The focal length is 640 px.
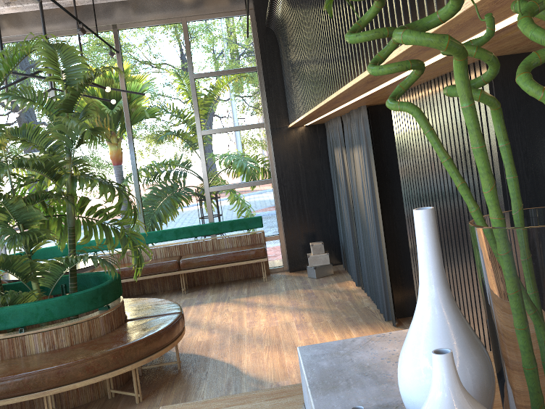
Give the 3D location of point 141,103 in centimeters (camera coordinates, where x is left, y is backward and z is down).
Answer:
(185, -915, -144)

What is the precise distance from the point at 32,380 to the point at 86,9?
19.5 ft

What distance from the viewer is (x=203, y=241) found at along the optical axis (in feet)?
30.0

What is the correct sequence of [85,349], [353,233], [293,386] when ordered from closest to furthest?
[293,386] < [85,349] < [353,233]

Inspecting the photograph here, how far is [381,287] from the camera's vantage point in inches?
238

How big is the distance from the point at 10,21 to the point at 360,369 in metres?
8.82

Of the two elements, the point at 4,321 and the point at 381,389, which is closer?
the point at 381,389

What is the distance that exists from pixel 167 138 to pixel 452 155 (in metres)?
6.13

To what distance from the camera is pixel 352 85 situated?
3.50m

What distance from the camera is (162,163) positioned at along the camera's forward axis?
30.3 ft

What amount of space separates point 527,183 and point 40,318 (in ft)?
12.0

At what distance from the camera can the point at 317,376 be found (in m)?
1.50

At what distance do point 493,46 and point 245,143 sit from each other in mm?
6843

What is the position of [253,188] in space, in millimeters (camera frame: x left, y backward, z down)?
(273, -9305, -230)

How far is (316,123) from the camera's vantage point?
8768 millimetres

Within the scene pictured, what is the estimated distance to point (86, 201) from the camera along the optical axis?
5.90 metres

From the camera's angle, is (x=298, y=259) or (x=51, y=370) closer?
(x=51, y=370)

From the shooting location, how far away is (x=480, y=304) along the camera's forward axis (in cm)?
358

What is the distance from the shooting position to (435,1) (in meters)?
1.97

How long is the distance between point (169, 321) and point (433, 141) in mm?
4588

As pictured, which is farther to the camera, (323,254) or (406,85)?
(323,254)

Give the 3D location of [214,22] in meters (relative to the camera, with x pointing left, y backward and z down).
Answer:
(0.84, -9.10, -2.61)

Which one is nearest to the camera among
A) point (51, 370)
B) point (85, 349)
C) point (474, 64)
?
point (474, 64)
